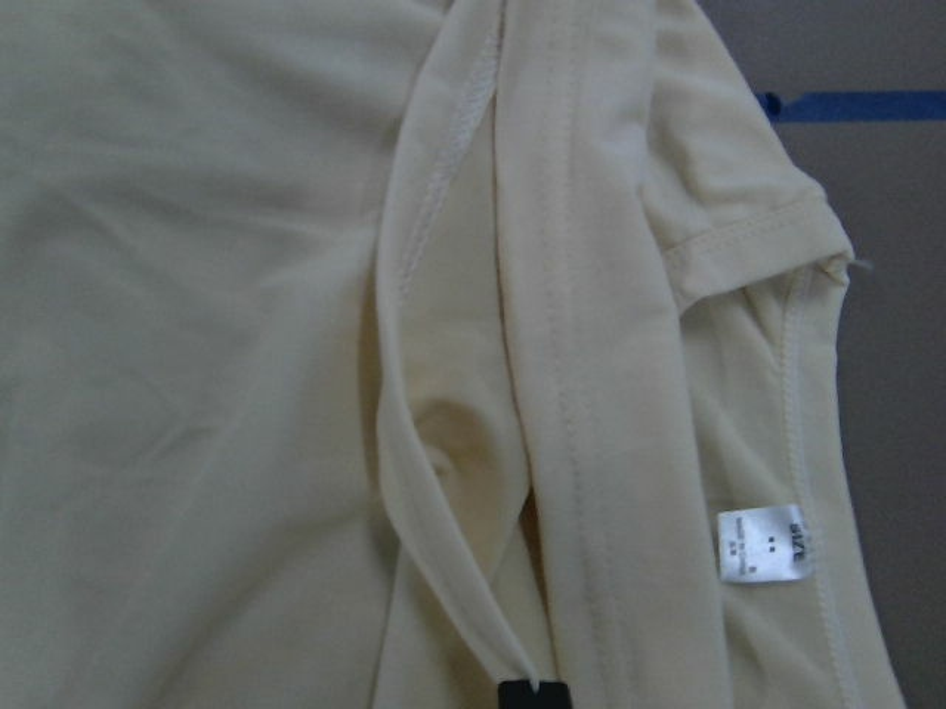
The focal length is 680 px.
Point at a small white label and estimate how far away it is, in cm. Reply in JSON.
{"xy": [763, 539], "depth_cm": 18.7}
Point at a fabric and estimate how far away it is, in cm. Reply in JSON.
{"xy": [416, 310], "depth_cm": 19.1}
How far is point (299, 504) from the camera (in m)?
0.174
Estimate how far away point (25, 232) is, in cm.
19.1
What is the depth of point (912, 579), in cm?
19.3
